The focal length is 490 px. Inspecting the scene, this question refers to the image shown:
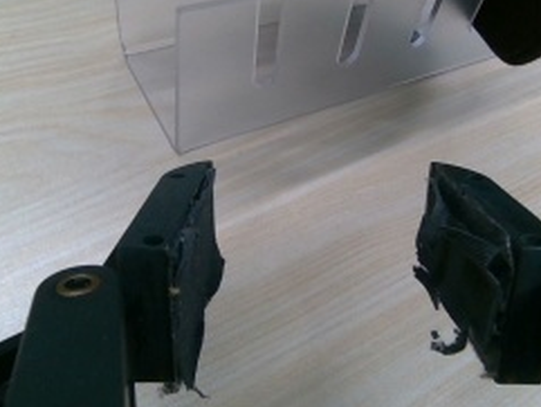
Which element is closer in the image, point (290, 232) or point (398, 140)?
point (290, 232)

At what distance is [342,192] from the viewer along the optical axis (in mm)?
200

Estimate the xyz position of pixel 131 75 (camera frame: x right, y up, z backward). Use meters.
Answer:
(-0.063, 0.058, -0.220)

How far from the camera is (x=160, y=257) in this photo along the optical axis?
7.4 cm

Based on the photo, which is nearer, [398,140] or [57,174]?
[57,174]

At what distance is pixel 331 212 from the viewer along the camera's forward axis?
19.3 cm

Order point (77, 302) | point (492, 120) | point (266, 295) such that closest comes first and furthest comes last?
1. point (77, 302)
2. point (266, 295)
3. point (492, 120)

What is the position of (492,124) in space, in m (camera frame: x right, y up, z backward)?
(0.111, 0.039, -0.238)

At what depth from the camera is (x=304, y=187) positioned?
0.20m

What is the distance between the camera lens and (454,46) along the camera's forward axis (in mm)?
230

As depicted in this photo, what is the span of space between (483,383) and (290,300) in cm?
7.0

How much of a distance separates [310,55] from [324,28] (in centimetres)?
1.2

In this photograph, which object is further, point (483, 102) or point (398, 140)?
point (483, 102)

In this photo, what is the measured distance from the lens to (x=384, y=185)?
0.672 feet

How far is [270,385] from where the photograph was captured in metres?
0.15

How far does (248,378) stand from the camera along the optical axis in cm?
15.3

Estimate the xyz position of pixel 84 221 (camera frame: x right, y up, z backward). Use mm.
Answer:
(-66, -6, -175)

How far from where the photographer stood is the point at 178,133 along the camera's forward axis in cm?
18.2

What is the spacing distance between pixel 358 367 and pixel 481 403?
0.137 feet

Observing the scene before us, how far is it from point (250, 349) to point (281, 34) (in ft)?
0.35

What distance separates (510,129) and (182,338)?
0.21 meters

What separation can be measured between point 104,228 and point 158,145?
1.69 inches

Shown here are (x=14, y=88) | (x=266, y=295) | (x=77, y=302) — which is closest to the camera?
(x=77, y=302)
